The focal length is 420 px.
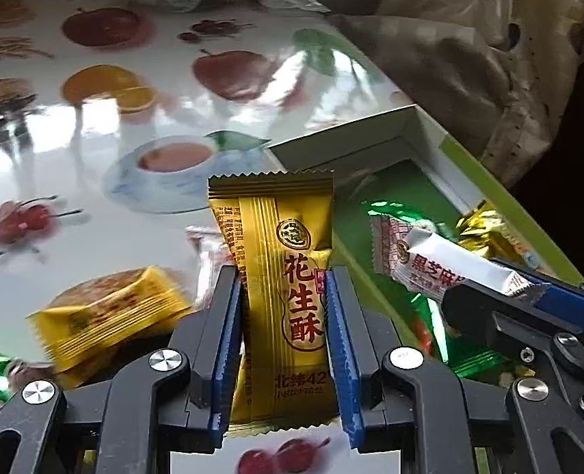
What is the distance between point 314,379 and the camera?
115 millimetres

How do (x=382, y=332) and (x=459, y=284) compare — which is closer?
(x=382, y=332)

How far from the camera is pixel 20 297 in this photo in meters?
0.192

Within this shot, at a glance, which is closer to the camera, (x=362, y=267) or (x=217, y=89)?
(x=362, y=267)

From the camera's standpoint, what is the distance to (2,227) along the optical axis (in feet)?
0.686

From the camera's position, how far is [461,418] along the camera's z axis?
6.7 cm

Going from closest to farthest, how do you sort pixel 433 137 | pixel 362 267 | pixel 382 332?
pixel 382 332, pixel 362 267, pixel 433 137

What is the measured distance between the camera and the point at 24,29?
31.8 cm

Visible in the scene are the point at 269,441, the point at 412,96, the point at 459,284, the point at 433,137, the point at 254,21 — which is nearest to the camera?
the point at 459,284

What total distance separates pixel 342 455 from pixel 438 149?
23.6 cm

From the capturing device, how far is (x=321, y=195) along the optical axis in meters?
0.132

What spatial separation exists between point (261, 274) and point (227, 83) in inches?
10.41

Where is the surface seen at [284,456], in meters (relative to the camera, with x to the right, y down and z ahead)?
(-0.003, 0.108, 0.186)

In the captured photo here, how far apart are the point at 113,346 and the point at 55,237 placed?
0.277 ft

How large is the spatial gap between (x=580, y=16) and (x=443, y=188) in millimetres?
460

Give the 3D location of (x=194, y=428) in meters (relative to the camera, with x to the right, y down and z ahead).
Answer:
(-0.018, 0.036, 0.072)

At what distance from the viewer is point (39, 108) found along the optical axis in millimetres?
267

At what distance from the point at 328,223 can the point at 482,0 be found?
0.664 metres

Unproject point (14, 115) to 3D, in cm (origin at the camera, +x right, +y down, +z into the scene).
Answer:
(-20.9, -8.4, 25.7)

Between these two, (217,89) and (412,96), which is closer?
(217,89)

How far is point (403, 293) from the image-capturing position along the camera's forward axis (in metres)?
0.254

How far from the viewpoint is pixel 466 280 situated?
0.139m

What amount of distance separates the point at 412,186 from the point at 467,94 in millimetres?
376
